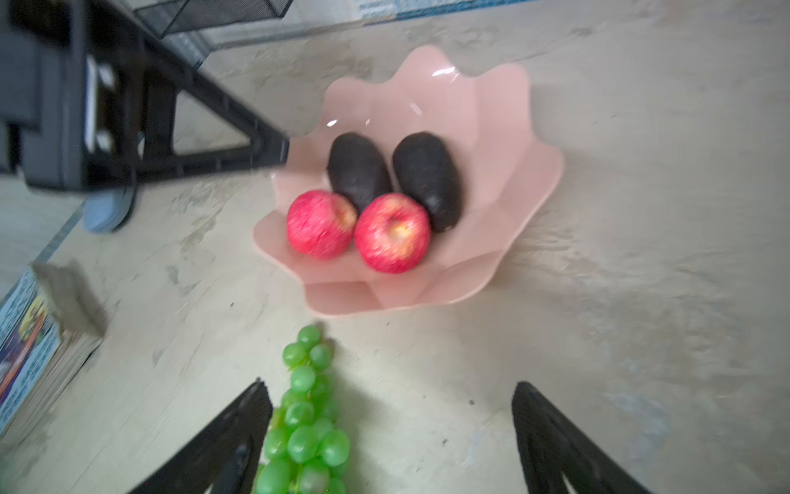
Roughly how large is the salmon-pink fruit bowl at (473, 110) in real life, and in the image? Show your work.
True span ≈ 23.7 cm
Opposite edges: (317, 313), (489, 70)
Apparent span = √((489 - 317)² + (313 - 70)²) = 298 px
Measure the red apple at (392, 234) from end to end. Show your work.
True span ≈ 5.5 cm
Opposite edges: (383, 271), (403, 195)
Apparent span = √((403 - 383)² + (271 - 195)²) = 79 px
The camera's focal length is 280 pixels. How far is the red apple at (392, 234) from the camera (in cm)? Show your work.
Distance from the camera = focal length · true span / apparent span = 280 · 5.5 / 79 = 19.5 cm
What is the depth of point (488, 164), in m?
0.25
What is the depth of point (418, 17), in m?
0.45
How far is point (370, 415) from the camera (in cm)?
21.4
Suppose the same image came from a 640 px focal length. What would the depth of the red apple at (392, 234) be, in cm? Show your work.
Distance from the camera = focal length · true span / apparent span = 640 · 5.5 / 79 = 44.6 cm
